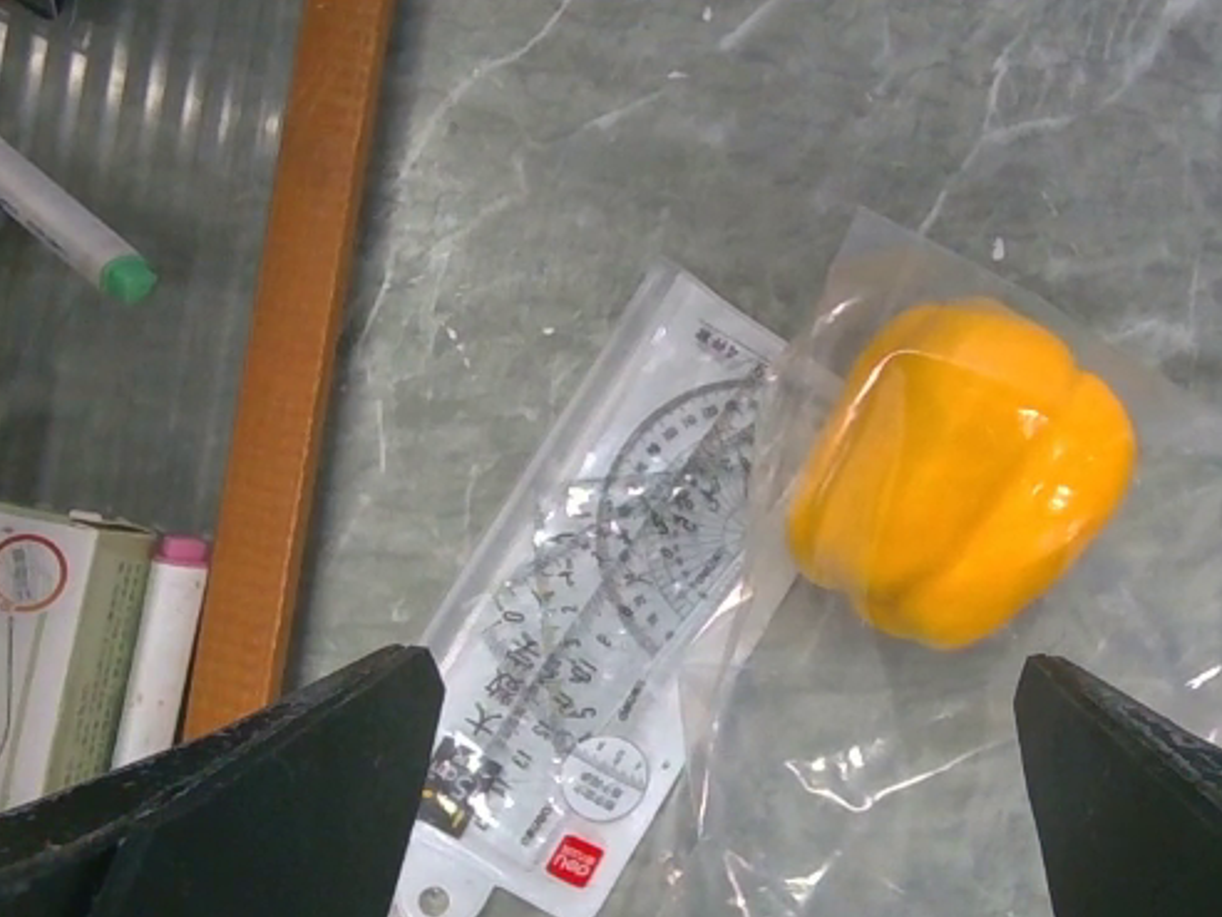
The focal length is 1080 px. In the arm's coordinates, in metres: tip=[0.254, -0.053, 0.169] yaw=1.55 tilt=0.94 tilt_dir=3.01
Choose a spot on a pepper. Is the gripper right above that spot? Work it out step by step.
Pepper: at (969, 463)
Going straight down, the gripper lands at: (660, 632)
Error right in the image ≈ 0.069 m
Error up in the image ≈ 0.042 m
Image right, in the arm's axes = (cos(yaw), sin(yaw)) = (cos(1.55), sin(1.55)) = (0.021, 1.000)
Image up, in the arm's axes = (-sin(yaw), cos(yaw)) = (-1.000, 0.021)
Move = error right × image right + error up × image up = 0.069 × (0.021, 1.000) + 0.042 × (-1.000, 0.021) = (-0.041, 0.070) m
New position = tip + move = (0.254, -0.053) + (-0.041, 0.070) = (0.213, 0.017) m
Distance to move = √((-0.041)² + 0.070²) = 0.081 m
Lined up (within 0.02 m)? 0.081 ≥ 0.02, so no
